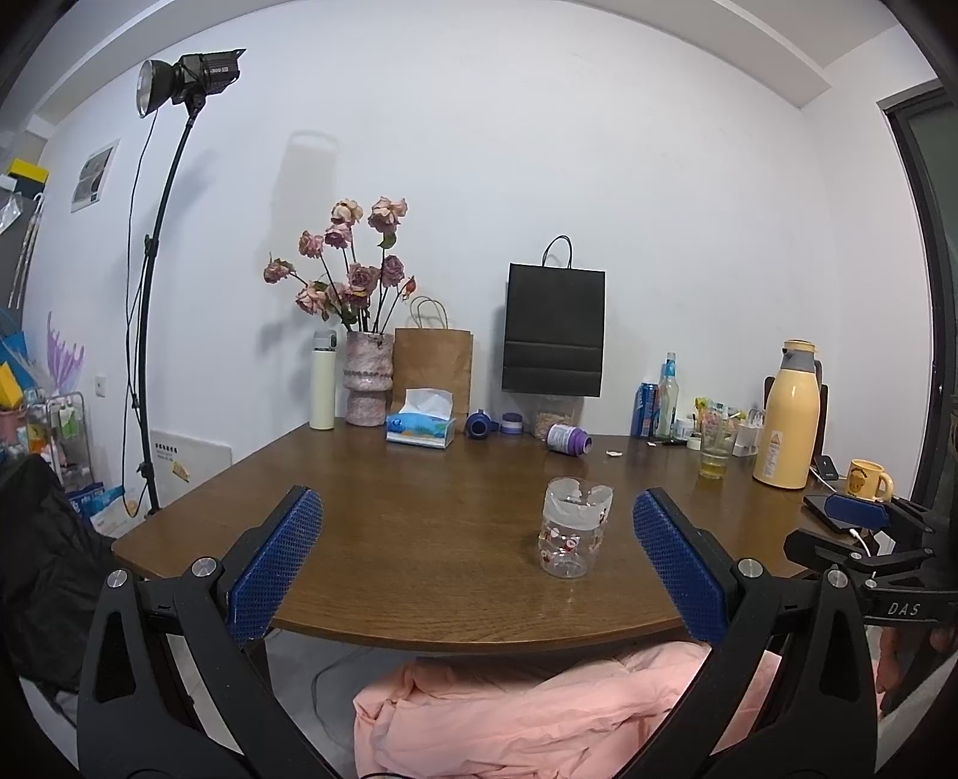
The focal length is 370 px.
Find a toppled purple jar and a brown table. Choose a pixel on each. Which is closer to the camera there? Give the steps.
Toppled purple jar: pixel (569, 438), depth ~ 76.9 cm
Brown table: pixel (418, 540), depth ~ 37.8 cm
Depths: 37.8 < 76.9
Closer to the camera: brown table
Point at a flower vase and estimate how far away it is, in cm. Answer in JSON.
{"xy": [369, 387], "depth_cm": 86.8}
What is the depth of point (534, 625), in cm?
25.0
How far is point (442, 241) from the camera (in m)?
0.947
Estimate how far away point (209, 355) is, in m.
0.937
